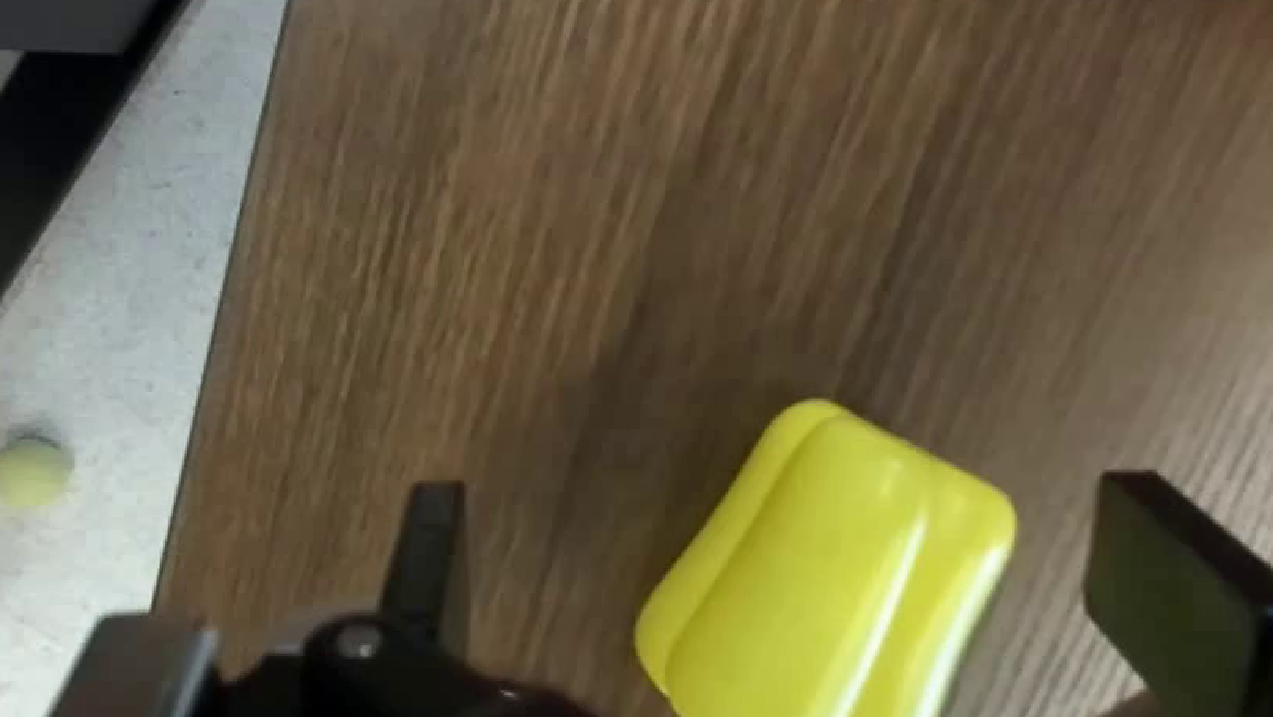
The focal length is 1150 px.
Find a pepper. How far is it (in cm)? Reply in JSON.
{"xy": [841, 595], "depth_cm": 18.9}
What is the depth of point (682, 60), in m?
0.20
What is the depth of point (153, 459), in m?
0.93
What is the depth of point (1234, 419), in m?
0.22
